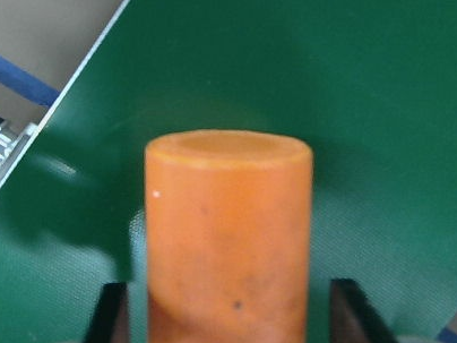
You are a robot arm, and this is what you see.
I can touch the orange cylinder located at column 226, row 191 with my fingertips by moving 0 centimeters left, 4 centimeters up and 3 centimeters back.
